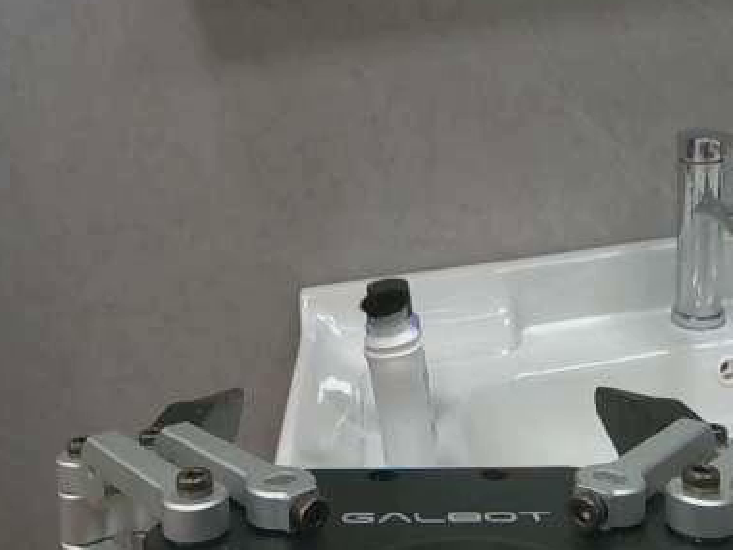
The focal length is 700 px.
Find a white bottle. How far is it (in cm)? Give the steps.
Position in the image: (393, 349)
Opposite edges: (372, 378), (425, 370)
Size in the image = √((425 - 372)² + (378 - 370)²) = 54 px
Physical size ≈ 3.6 cm
Distance = focal length × physical size / size in the image = 700 × 3.6 / 54 = 46.7 cm
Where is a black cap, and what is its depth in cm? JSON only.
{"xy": [385, 300], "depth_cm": 45.7}
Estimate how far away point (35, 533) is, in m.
0.774
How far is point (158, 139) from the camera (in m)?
0.679
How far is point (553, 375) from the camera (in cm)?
64.3
